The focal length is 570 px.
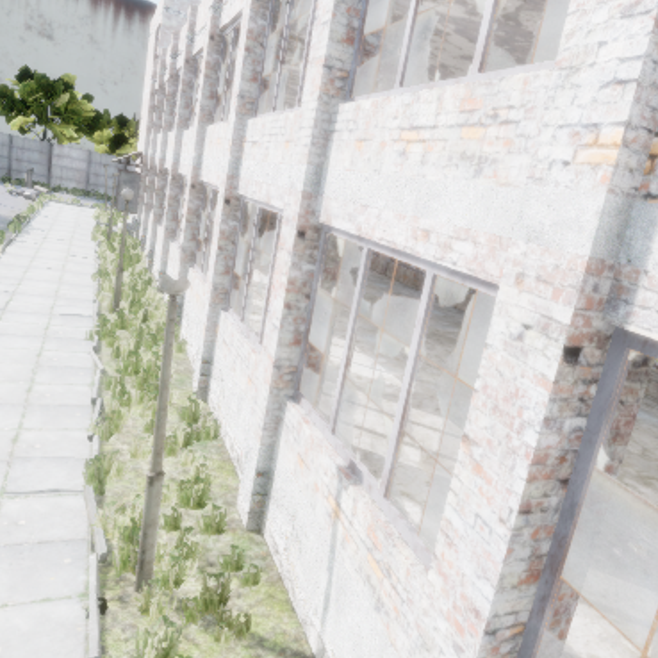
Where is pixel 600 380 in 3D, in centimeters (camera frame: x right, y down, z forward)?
(144, 27, 285)

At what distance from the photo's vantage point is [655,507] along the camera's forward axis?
738 cm

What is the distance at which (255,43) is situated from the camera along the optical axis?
1026 cm

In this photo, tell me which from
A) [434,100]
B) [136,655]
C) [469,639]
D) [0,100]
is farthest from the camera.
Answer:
[0,100]

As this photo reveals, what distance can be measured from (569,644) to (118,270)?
48.1ft

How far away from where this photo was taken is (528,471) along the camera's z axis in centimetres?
285

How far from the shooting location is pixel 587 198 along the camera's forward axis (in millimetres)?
2632

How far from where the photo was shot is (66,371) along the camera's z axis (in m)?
12.0

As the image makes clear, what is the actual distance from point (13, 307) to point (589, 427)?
1590 cm

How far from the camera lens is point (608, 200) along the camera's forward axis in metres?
2.55

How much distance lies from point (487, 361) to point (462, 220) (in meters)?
1.19

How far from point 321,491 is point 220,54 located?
1204 cm

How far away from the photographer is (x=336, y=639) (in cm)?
529

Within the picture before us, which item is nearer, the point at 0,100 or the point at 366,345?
the point at 366,345

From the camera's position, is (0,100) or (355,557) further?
(0,100)

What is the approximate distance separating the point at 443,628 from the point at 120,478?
6.14 metres

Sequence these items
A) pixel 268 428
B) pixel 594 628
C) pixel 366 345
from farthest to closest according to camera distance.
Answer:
pixel 366 345 → pixel 268 428 → pixel 594 628

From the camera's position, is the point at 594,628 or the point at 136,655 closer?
the point at 594,628

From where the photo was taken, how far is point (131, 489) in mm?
8203

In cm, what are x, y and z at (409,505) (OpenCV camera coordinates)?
(96, 203, 646)

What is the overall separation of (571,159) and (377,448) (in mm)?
5710

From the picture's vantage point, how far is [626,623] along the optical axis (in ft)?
16.2

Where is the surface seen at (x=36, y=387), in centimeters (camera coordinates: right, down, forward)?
(-518, 108, 1104)
